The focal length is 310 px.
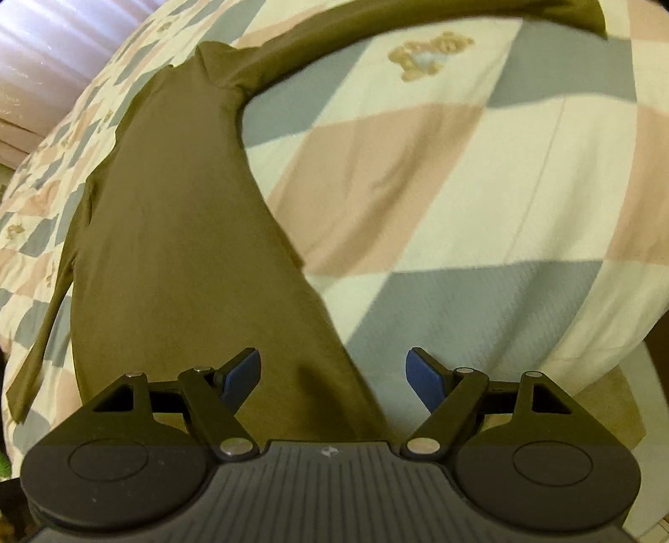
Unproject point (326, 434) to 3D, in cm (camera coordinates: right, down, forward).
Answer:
(-0.5, 9.2, 16.1)

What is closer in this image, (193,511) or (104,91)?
(193,511)

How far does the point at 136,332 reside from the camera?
24.1cm

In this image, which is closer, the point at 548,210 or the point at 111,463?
the point at 111,463

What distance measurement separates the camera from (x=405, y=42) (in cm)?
21.1

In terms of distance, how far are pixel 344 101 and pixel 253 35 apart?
0.239 metres

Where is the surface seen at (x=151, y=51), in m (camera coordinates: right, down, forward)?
(-0.453, -0.556, 0.538)

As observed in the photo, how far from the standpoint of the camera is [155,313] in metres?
0.234

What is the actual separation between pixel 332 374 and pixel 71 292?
1.512ft

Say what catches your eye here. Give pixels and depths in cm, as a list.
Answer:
- tan teddy bear motif (428, 54): 20.0 cm

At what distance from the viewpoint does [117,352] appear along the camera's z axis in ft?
0.808

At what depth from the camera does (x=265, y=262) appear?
7.86 inches

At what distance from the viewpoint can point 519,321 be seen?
0.142m

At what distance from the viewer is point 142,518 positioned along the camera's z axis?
0.103ft

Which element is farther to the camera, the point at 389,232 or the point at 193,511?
the point at 389,232

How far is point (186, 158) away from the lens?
0.266m

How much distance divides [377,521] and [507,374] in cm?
13.2

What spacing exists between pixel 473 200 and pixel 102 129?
730 millimetres
